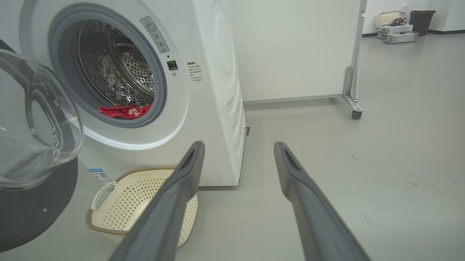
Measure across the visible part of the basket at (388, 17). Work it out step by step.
Physical size: about 27.7 cm
Edge pixels: (375, 22), (399, 14)
Apparent size = sqrt((399 - 375)^2 + (22 - 14)^2) = 25 px
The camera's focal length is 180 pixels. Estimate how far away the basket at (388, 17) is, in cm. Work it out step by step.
Distance from the camera = focal length * physical size / apparent size = 180 * 27.7 / 25 = 199.4 cm
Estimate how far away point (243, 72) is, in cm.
95.1
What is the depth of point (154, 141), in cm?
56.7
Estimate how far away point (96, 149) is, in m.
0.606
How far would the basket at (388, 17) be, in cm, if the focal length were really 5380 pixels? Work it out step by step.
Distance from the camera = focal length * physical size / apparent size = 5380 * 27.7 / 25 = 5961.0 cm
